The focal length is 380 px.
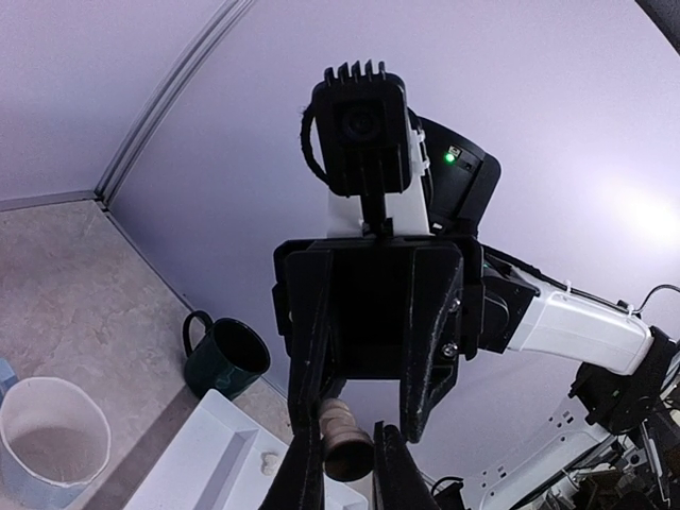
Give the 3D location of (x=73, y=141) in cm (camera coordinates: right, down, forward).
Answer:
(-41.5, -17.6, 46.2)

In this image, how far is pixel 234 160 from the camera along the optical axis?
1.919ft

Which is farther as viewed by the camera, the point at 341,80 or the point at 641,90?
the point at 641,90

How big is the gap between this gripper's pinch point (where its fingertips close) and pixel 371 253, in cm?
8.3

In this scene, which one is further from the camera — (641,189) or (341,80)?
(641,189)

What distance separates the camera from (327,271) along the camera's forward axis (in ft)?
0.478

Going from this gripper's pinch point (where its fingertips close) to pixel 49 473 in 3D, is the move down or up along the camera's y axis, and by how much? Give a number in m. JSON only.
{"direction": "down", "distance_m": 0.135}

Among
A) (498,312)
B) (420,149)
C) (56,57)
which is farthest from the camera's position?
(56,57)

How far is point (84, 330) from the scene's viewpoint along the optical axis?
36.9cm

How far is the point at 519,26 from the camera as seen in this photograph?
472mm

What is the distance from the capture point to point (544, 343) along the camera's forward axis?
269mm

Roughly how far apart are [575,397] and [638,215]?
0.345 meters

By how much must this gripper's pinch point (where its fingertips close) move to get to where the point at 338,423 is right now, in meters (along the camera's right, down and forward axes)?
(-0.002, -0.005, 0.002)

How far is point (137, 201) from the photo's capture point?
626 millimetres

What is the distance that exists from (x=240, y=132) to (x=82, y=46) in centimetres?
29.0

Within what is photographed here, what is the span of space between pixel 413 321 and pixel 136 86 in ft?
1.949

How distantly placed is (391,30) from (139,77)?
402mm

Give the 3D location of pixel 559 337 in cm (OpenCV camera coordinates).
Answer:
(17.9, 6.7, 26.7)

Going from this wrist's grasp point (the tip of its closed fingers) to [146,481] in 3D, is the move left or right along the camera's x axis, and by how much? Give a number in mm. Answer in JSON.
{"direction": "left", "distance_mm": 193}

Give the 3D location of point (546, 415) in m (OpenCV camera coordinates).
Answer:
(0.384, 0.301, 0.587)

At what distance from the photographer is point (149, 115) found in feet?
1.867

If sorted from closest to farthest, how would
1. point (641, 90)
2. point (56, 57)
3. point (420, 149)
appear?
point (420, 149)
point (56, 57)
point (641, 90)

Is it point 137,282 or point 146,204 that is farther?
point 146,204

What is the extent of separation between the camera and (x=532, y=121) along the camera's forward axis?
1.641 feet

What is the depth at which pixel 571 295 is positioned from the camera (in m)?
0.270

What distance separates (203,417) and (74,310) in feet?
0.678

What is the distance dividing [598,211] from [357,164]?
0.546 meters
